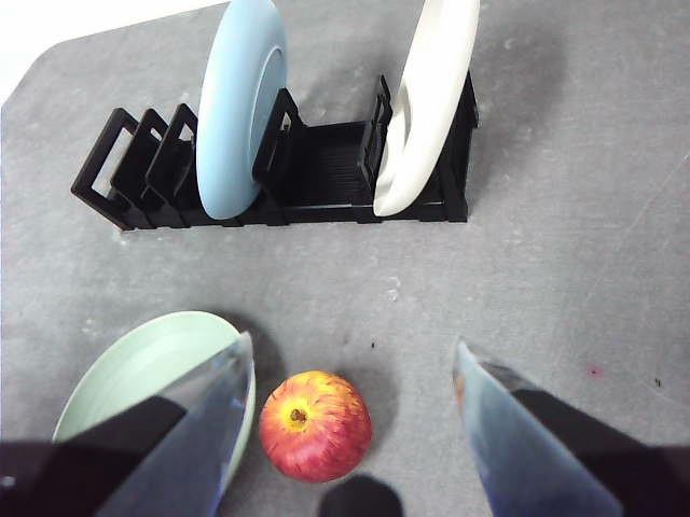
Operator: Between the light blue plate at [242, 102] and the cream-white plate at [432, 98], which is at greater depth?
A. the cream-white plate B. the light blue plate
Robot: B. the light blue plate
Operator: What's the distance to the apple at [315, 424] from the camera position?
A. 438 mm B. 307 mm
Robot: B. 307 mm
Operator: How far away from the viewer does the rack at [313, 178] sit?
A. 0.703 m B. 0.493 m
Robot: B. 0.493 m
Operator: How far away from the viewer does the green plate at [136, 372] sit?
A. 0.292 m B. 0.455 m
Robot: B. 0.455 m
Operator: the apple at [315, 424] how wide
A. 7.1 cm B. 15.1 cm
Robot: A. 7.1 cm
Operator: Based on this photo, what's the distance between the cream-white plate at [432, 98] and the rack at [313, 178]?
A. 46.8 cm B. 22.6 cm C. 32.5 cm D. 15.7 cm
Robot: B. 22.6 cm
